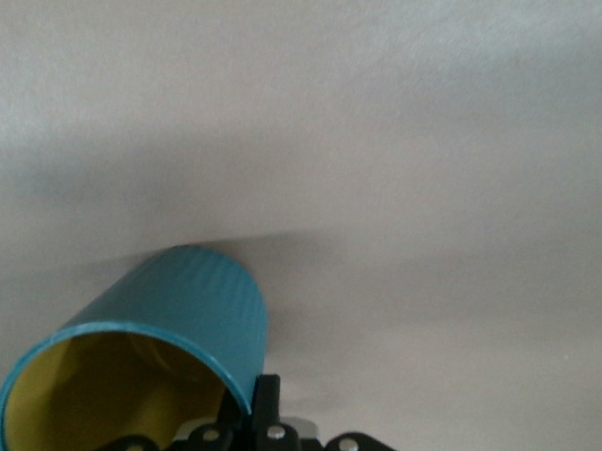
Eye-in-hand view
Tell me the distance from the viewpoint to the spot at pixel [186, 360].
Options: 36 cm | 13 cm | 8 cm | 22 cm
22 cm
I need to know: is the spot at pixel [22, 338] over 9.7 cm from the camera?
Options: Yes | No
Yes
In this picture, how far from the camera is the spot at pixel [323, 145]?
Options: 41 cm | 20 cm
20 cm
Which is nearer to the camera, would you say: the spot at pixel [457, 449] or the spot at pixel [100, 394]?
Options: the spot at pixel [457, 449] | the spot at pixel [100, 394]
the spot at pixel [100, 394]
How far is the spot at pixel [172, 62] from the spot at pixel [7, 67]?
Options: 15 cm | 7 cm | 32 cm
7 cm
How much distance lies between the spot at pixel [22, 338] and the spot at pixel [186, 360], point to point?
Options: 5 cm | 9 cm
9 cm
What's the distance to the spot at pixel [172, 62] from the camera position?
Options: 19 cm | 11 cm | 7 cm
19 cm
